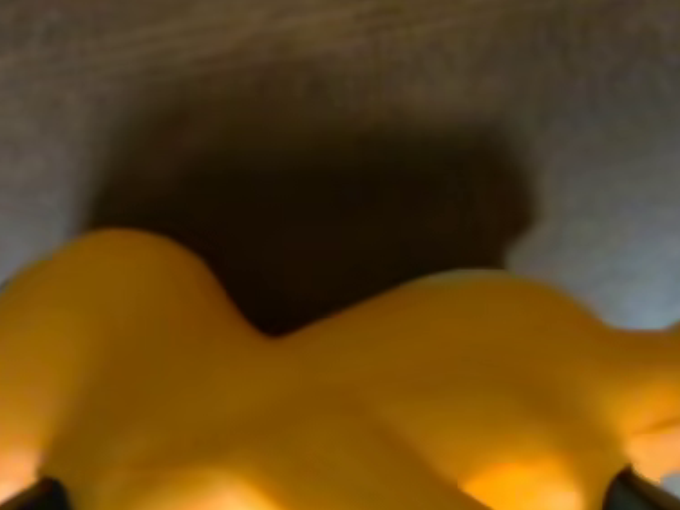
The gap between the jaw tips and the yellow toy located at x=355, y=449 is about 0.017 m.
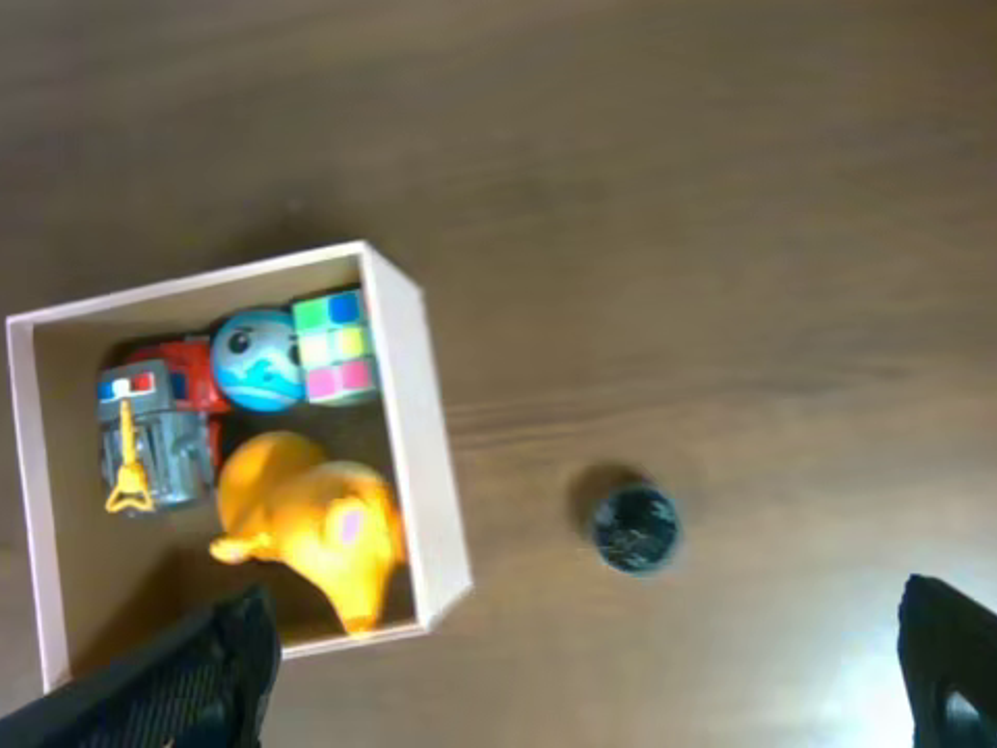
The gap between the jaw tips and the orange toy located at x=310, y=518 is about 0.248 m.
